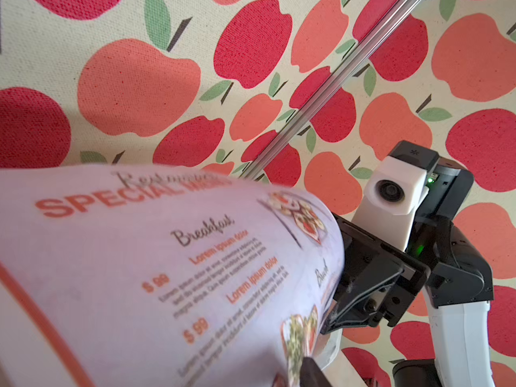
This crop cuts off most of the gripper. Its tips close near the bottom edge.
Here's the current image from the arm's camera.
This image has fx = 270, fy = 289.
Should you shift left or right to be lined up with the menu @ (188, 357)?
Relative to the end effector, the menu @ (188, 357) falls on the left.

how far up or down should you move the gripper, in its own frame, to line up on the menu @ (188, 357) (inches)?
In the gripper frame, the vertical correction needed to align with the menu @ (188, 357) is 1.0 in up.

